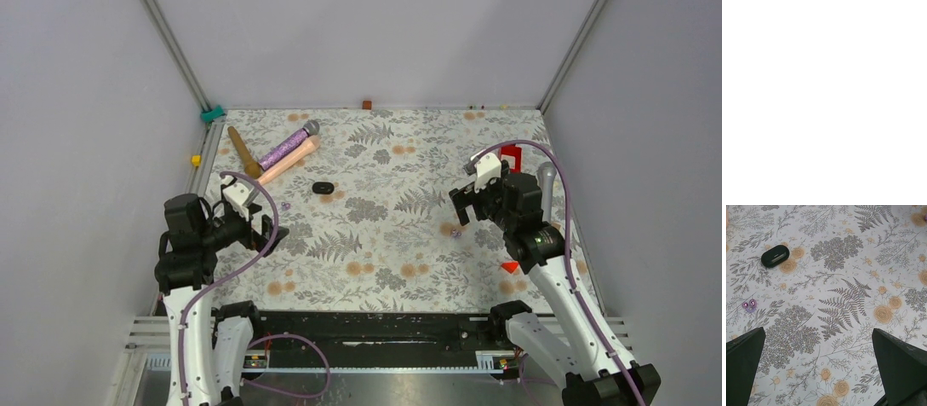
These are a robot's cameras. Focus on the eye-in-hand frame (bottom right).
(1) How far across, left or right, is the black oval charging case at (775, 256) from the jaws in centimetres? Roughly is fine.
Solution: Left 10 centimeters
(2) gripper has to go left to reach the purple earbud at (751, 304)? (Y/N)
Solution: Y
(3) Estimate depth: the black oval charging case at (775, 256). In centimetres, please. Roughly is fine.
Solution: ~40 centimeters
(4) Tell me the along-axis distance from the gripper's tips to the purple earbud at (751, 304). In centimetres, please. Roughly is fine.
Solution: ~17 centimeters
